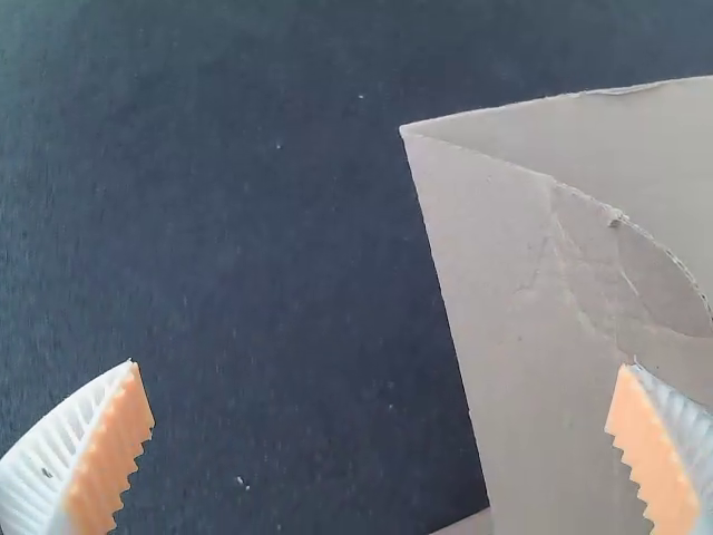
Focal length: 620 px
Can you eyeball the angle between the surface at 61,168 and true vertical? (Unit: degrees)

Roughly 90°

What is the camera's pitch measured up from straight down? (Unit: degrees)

Roughly 27°

